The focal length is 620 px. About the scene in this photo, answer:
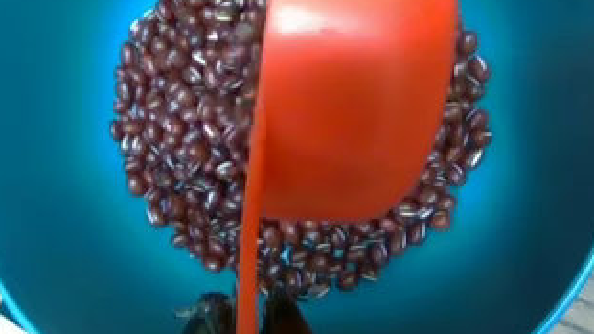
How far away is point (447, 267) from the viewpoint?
18.8 cm

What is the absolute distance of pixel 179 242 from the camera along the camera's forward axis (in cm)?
20.3

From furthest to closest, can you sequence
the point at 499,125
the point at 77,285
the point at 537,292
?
the point at 499,125 > the point at 77,285 > the point at 537,292

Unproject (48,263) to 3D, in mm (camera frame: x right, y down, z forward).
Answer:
(-67, 26, 167)

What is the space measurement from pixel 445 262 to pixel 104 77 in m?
0.124

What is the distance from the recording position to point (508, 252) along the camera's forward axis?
6.69 inches

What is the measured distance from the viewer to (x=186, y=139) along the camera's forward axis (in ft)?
0.650

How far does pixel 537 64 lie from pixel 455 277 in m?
0.064

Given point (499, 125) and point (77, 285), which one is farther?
point (499, 125)

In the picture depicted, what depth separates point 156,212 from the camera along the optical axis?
203 millimetres

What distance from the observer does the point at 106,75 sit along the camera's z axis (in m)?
0.206

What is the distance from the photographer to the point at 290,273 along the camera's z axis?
201 mm

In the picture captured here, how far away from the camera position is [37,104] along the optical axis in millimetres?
182

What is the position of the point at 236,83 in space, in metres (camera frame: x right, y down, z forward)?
(-0.019, -0.026, 0.191)

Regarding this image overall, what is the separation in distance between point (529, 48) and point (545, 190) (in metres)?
0.041

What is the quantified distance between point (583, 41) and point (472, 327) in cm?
7.4

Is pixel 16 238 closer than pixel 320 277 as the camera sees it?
Yes
